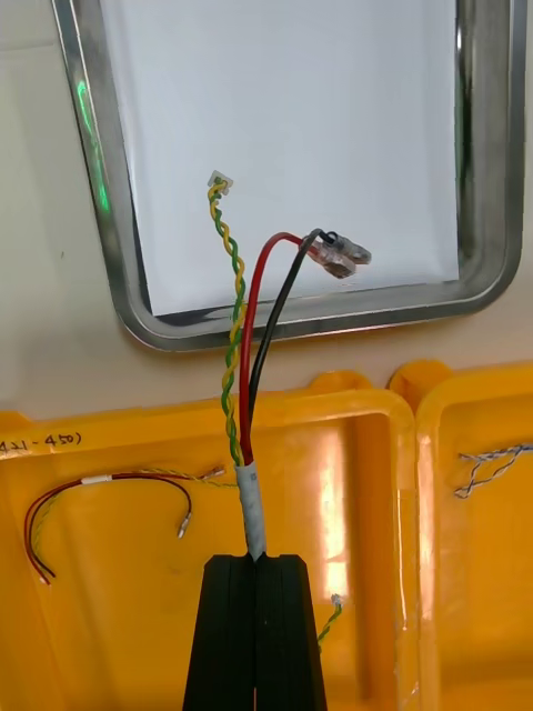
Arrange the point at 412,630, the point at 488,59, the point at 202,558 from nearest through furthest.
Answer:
the point at 488,59 < the point at 412,630 < the point at 202,558

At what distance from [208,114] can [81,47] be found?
0.249 ft

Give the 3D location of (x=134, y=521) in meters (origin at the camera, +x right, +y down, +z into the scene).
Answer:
(-0.094, 0.128, 0.337)

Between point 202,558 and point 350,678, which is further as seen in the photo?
point 350,678

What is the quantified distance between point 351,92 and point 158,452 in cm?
27.5

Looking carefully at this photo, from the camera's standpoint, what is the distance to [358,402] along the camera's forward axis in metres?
0.25

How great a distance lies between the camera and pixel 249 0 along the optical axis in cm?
25.6

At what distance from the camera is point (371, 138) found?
278mm

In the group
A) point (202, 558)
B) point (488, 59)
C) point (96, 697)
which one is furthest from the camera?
point (96, 697)

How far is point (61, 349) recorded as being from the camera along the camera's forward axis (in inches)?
11.98

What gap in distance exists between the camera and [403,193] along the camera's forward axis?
0.29m

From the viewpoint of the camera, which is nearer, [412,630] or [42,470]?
[412,630]

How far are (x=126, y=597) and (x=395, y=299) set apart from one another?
0.31 meters

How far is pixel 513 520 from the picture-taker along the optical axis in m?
0.35

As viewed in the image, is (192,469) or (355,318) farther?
(192,469)

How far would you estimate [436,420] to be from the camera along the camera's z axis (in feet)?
0.85

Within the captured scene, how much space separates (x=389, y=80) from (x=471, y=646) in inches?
18.08

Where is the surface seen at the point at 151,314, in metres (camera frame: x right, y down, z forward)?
(-0.069, -0.026, 0.285)

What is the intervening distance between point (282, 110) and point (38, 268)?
18.8 centimetres

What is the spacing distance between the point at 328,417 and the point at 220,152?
0.18m

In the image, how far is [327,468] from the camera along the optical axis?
0.34m

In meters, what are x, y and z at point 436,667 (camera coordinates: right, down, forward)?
(0.128, 0.222, 0.308)

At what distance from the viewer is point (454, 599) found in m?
0.37
